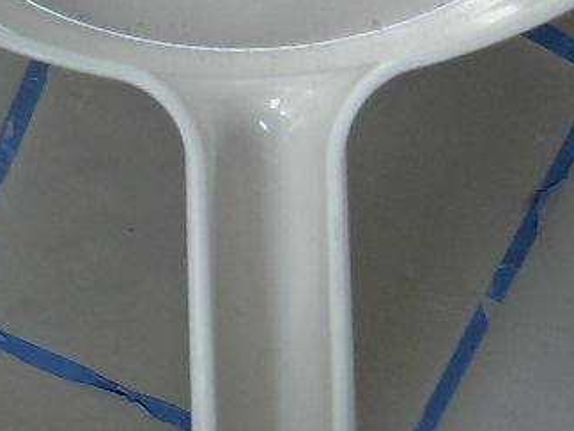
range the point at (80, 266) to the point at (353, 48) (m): 0.21
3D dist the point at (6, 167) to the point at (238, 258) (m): 0.22
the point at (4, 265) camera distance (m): 0.35
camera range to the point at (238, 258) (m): 0.15
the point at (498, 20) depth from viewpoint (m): 0.18
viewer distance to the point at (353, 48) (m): 0.18
